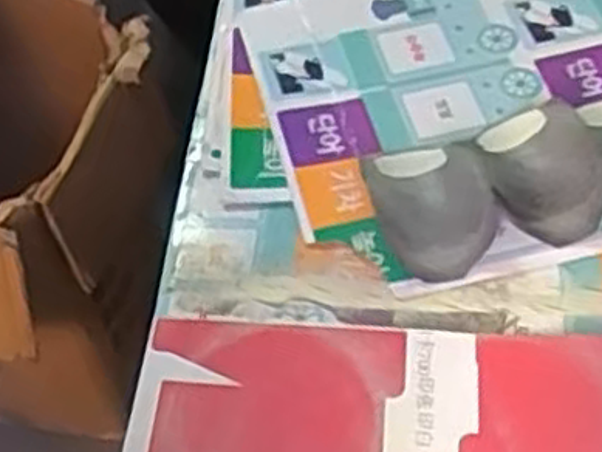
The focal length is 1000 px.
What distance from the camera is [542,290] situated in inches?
33.71

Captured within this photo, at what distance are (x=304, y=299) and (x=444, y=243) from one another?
0.131 meters

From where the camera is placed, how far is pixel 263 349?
2.724ft

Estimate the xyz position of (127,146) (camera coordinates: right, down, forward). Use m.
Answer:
(-0.254, -0.117, 1.457)

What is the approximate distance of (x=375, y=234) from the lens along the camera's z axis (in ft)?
2.895

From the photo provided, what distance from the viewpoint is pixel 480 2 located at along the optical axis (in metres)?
1.085

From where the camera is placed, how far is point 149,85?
4.647ft

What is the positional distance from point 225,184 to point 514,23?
358mm

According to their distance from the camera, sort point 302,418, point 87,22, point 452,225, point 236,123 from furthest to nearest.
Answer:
point 87,22 → point 236,123 → point 452,225 → point 302,418

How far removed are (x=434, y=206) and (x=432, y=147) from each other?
82 mm

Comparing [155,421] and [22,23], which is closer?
[155,421]

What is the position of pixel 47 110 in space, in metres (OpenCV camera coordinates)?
(-0.376, -0.171, 1.465)

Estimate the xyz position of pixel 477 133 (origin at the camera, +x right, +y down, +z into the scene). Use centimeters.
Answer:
(16.7, -8.7, 95.7)

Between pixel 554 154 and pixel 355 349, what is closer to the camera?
pixel 355 349

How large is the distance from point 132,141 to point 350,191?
615 millimetres

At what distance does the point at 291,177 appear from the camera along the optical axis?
940 mm

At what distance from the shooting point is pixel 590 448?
2.474 ft

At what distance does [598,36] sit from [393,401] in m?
0.476

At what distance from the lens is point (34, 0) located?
1.438 meters

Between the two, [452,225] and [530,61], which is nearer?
[452,225]

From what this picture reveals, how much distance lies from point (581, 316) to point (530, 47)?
0.326 meters

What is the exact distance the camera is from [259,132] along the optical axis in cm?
96.9

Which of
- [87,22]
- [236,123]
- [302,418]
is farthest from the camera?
[87,22]
